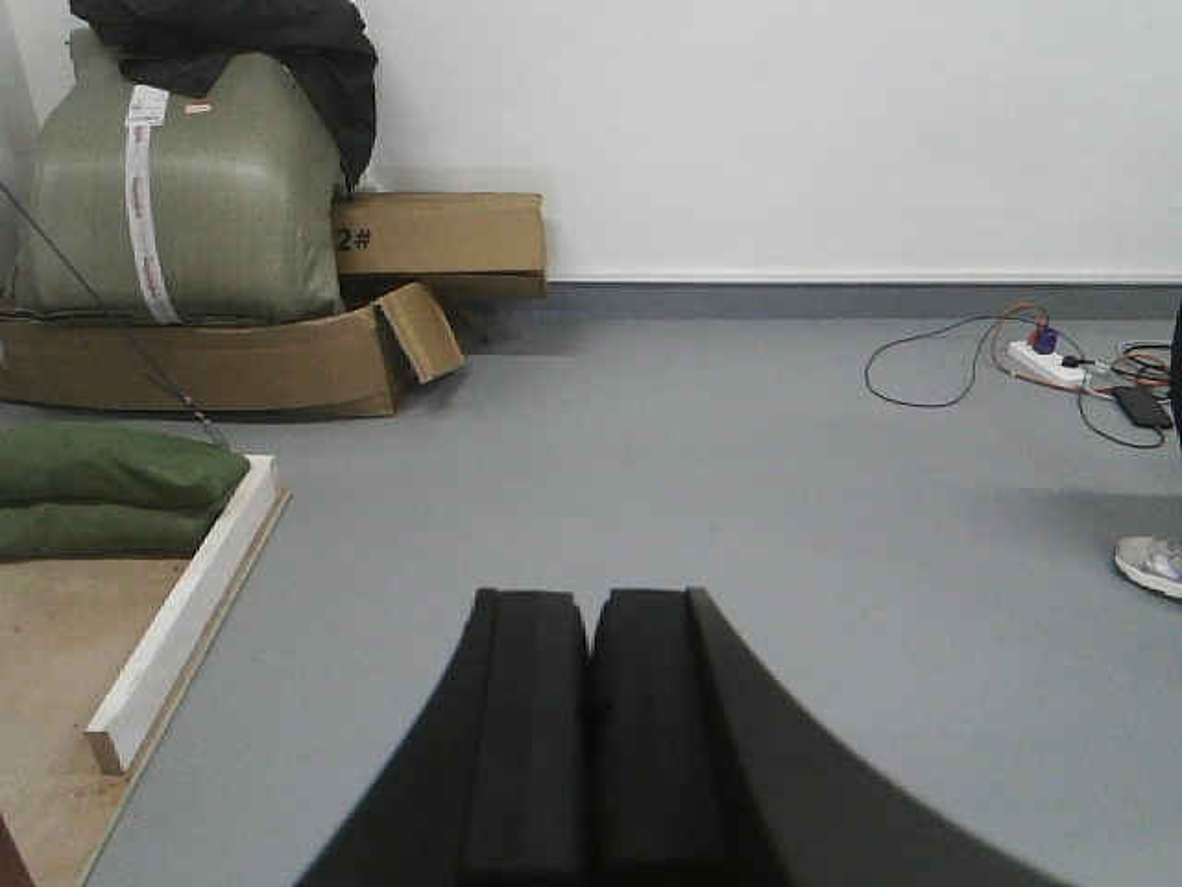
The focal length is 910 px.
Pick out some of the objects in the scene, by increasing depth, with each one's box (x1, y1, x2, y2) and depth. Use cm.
- white wooden beam: [85, 456, 286, 774]; 130.4 cm
- wooden board: [0, 490, 286, 887]; 142.4 cm
- dark green cushion: [0, 421, 249, 508]; 152.3 cm
- large green bag: [0, 421, 249, 560]; 153.2 cm
- dark green cushion: [0, 503, 222, 560]; 154.5 cm
- large green bag: [6, 30, 342, 323]; 183.0 cm
- black jacket: [70, 0, 377, 181]; 193.3 cm
- brown cardboard box: [0, 285, 464, 416]; 195.4 cm
- black power adapter: [1110, 386, 1173, 429]; 203.8 cm
- brown cardboard box: [332, 192, 547, 299]; 212.4 cm
- white power strip: [1007, 340, 1086, 388]; 218.5 cm
- blue plug: [1027, 325, 1058, 355]; 225.2 cm

